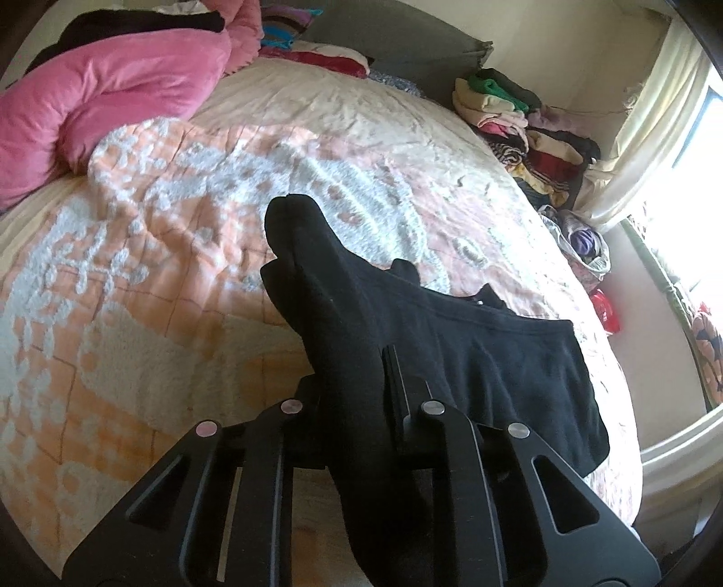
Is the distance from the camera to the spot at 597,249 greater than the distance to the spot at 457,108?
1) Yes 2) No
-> 2)
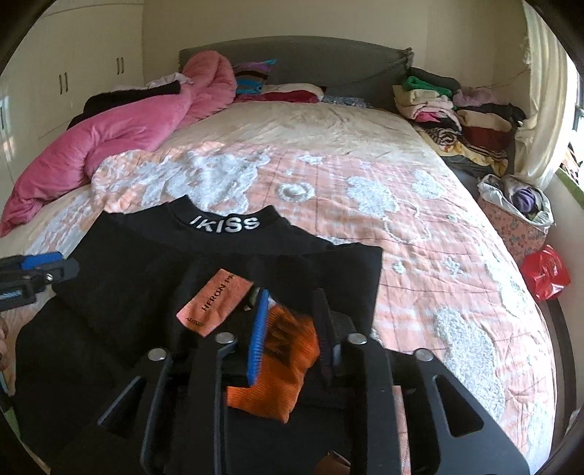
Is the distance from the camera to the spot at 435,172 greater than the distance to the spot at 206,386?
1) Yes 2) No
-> 1)
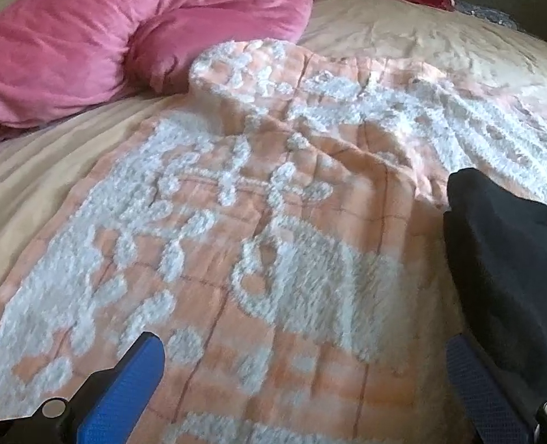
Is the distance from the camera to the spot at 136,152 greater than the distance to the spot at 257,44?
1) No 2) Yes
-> 1)
